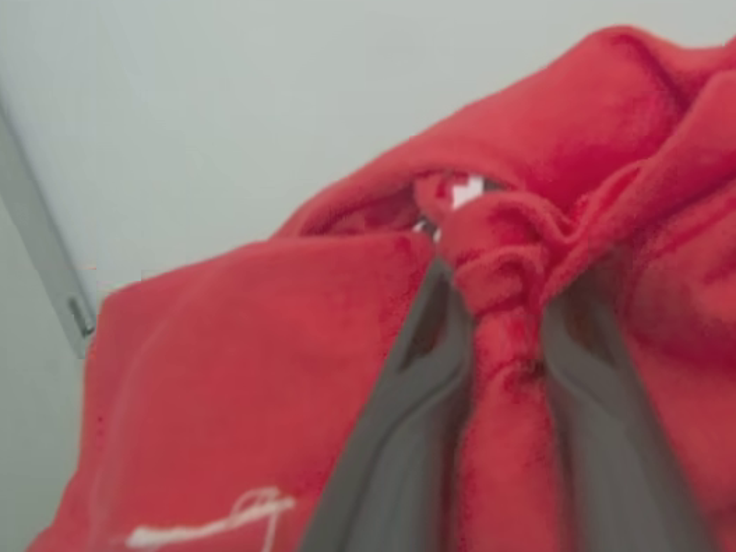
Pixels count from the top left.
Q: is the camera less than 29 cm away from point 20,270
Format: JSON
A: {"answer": false}
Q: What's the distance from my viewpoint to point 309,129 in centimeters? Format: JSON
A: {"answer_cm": 52.9}
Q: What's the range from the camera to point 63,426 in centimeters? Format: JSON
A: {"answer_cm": 61.6}
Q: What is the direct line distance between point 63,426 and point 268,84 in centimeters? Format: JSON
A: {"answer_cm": 31.7}
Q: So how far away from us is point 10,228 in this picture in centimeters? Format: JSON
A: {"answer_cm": 58.1}
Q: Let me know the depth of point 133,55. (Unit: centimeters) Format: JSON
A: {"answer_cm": 55.4}
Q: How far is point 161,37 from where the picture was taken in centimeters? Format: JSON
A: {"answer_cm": 53.8}
